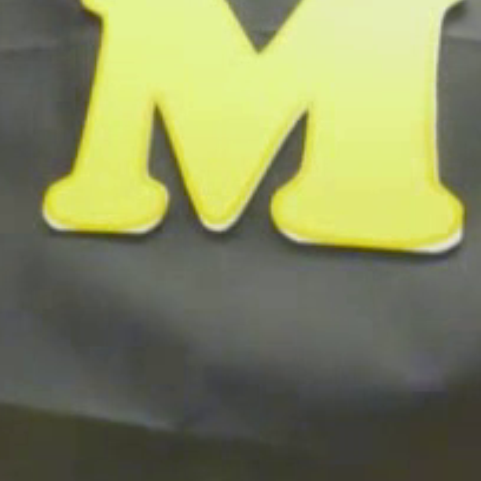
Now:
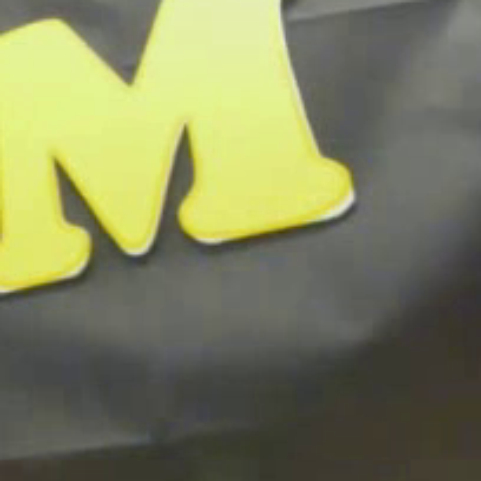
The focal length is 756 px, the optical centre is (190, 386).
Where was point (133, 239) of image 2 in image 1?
[215, 213]
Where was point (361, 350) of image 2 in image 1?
[419, 394]
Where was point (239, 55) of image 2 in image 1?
[383, 55]
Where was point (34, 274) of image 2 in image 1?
[97, 220]
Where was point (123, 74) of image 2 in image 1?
[255, 40]
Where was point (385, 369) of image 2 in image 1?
[436, 419]
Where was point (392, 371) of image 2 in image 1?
[442, 424]
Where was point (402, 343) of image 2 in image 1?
[461, 398]
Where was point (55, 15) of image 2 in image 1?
out of view
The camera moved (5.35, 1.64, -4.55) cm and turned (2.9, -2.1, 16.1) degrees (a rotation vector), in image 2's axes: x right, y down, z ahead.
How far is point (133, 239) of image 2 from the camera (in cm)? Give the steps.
In image 1: (215, 213)
Lens distortion: too large to triangulate
Depth ≈ 65.0 cm
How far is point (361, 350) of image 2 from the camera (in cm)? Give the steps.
In image 1: (419, 394)
Lens distortion: too large to triangulate
Depth ≈ 57.7 cm
